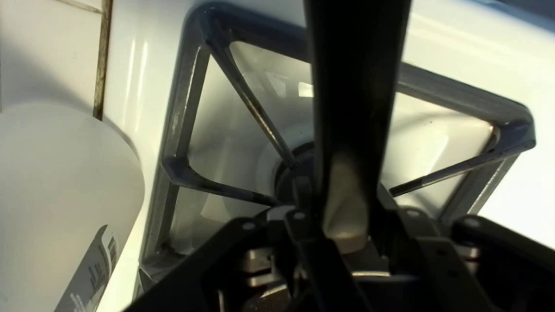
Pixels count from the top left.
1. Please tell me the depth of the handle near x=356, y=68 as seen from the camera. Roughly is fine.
Approx. 0.10 m
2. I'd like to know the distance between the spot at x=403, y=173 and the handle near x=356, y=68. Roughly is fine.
Approx. 0.23 m
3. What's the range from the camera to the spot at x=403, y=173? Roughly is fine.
Approx. 0.31 m
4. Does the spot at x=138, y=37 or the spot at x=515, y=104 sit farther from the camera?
The spot at x=515, y=104
